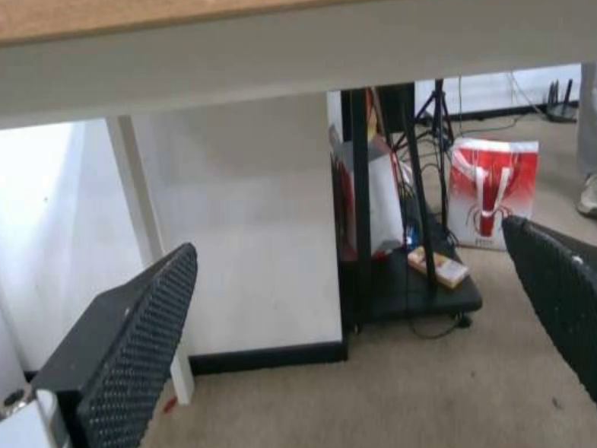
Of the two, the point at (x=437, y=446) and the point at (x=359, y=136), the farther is the point at (x=359, y=136).
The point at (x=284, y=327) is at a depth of 100.8 cm.
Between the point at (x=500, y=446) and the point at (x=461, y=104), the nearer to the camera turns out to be the point at (x=500, y=446).
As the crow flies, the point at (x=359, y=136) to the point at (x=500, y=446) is 62.2 cm.
